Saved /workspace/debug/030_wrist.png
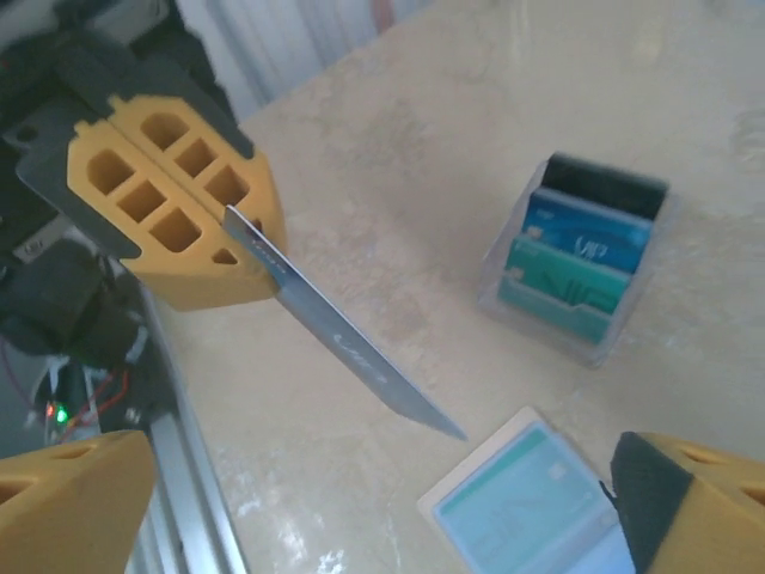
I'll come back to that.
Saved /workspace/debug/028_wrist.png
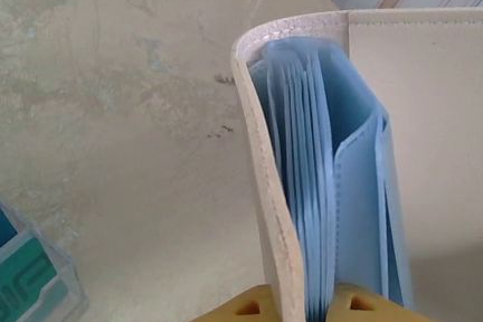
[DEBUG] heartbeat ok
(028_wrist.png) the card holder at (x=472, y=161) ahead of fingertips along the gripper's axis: 3.6 cm
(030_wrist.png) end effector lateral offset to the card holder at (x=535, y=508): Right: 9.7 cm
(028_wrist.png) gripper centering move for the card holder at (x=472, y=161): Right: 4.6 cm, then up: 1.6 cm
